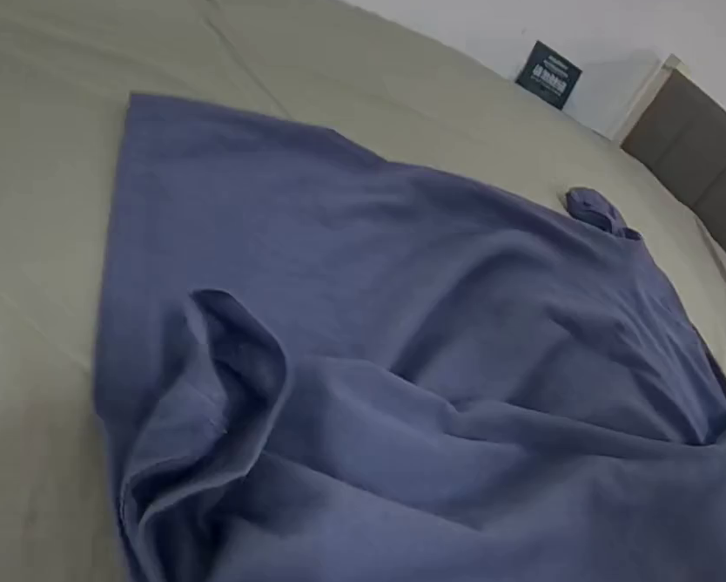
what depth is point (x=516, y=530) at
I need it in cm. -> That's 19.0 centimetres.
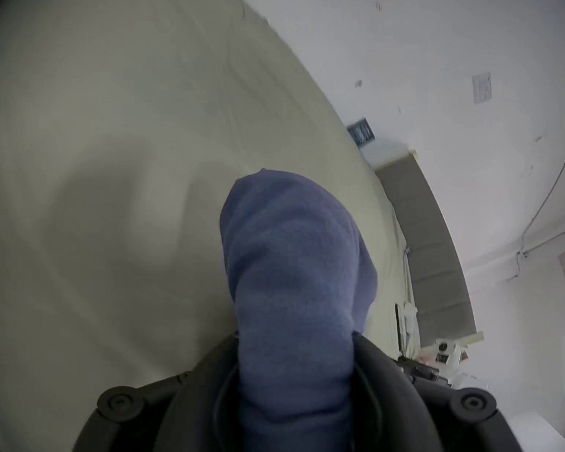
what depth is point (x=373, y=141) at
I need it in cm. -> That's 120.2 centimetres.
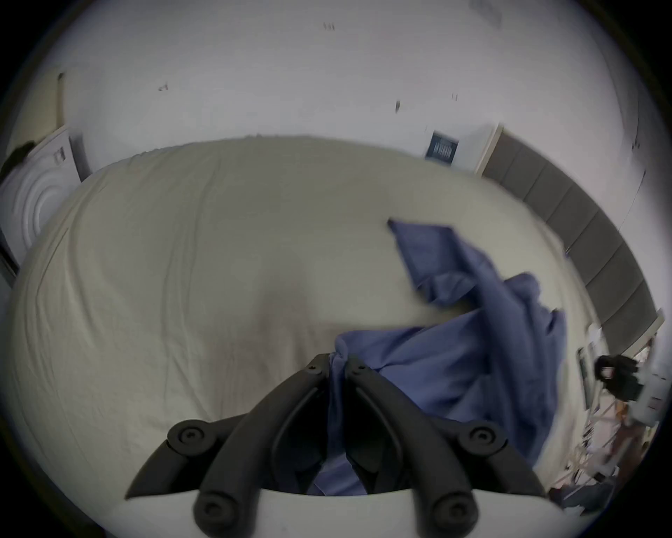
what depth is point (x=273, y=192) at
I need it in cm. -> That's 30.9 centimetres.
